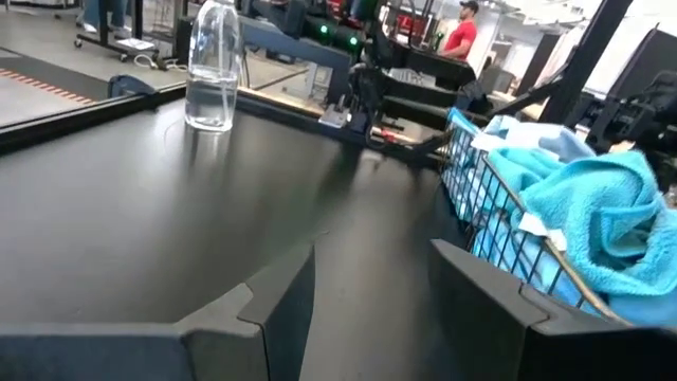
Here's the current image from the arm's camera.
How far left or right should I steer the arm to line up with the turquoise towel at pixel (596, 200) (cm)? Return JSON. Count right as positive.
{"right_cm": 15.8}
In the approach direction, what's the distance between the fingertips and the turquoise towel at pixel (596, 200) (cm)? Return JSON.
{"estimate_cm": 11.4}
